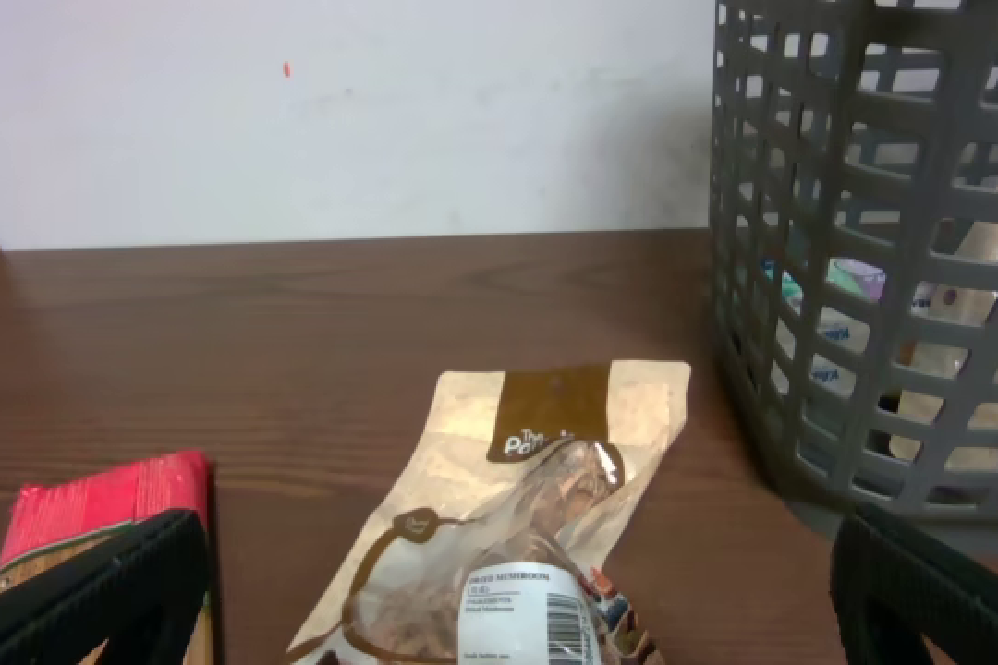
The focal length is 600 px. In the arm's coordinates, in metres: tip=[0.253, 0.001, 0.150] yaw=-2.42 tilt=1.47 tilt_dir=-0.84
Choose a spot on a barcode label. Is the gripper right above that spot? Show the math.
Barcode label: pixel (527, 614)
Where the gripper would land: below the image
Offset right in the image ≈ 0.009 m
Offset up in the image ≈ 0.061 m
Image right, in the arm's axes = (cos(yaw), sin(yaw)) = (cos(-2.42), sin(-2.42)) = (-0.751, -0.661)
Image up, in the arm's axes = (-sin(yaw), cos(yaw)) = (0.661, -0.751)
Move = offset right × image right + offset up × image up = 0.009 × (-0.751, -0.661) + 0.061 × (0.661, -0.751) = (0.034, -0.052) m
Target = tip + move = (0.253, 0.001) + (0.034, -0.052) = (0.287, -0.051) m
Length of the move = √(0.034² + (-0.052)²) = 0.062 m
Lined up (within 0.02 m)? 0.062 ≥ 0.02, so no
